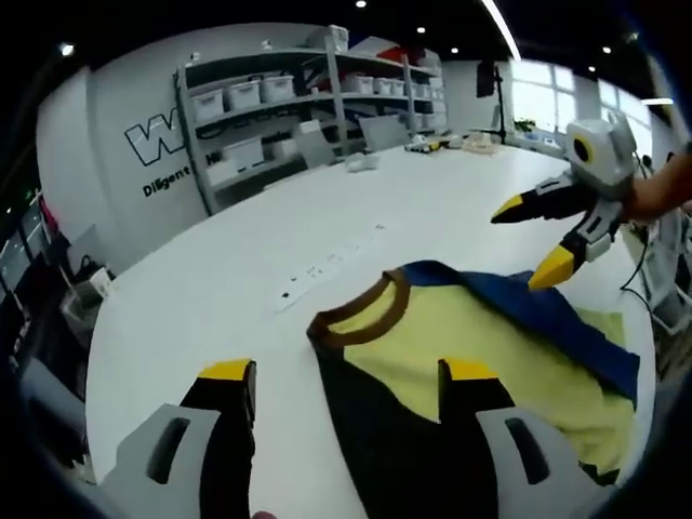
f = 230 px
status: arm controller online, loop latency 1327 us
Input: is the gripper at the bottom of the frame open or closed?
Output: open
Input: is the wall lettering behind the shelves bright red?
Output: No, the lettering on the wall is dark, not red.
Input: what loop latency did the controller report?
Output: 1327 us
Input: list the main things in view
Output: shirt, table, grippers, shelves with bins, windows
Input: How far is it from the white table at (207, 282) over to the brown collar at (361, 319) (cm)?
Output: around 30.7 cm
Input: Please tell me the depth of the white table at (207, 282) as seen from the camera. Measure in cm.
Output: around 37.3 cm
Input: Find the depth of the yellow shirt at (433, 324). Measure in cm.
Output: around 23.8 cm
